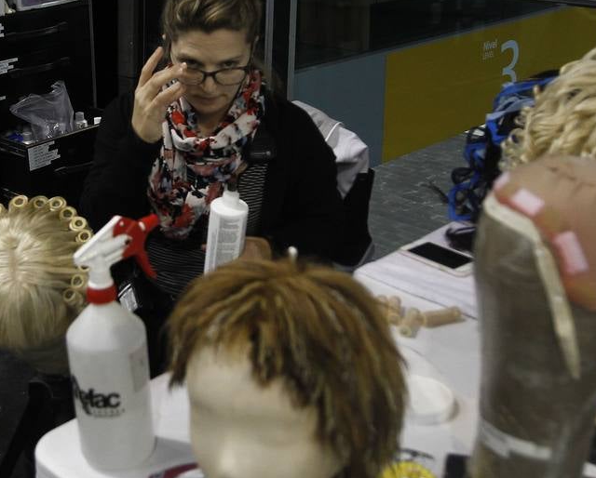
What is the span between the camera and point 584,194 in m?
0.59

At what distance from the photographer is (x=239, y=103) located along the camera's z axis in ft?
5.21

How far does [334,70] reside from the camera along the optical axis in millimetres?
3369

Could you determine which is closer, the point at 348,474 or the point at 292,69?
the point at 348,474

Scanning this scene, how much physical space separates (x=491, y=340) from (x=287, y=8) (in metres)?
2.19

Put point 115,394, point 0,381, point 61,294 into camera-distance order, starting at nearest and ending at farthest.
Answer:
point 115,394, point 61,294, point 0,381

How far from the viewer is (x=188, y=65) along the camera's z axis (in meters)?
1.43

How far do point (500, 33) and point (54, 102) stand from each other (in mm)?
1940

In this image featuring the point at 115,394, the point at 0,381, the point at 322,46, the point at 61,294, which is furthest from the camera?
the point at 322,46

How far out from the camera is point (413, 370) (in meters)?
1.06

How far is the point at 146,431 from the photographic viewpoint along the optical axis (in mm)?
917

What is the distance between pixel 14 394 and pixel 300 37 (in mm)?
1544

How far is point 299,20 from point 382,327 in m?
2.38

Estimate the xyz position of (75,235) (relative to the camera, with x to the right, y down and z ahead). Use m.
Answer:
(-0.30, -0.01, 1.12)

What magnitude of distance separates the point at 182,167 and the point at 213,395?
40.4 inches

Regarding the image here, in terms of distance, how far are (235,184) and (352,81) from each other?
6.54 ft

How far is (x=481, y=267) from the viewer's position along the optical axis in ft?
2.15

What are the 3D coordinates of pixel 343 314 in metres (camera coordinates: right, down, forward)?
(0.04, 0.06, 0.65)

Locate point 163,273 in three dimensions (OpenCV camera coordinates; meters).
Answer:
(-0.27, 0.07, 1.69)

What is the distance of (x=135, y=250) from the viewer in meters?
0.93

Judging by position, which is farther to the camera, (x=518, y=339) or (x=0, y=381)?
(x=0, y=381)

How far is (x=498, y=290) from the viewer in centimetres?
65

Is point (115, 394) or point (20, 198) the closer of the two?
point (115, 394)
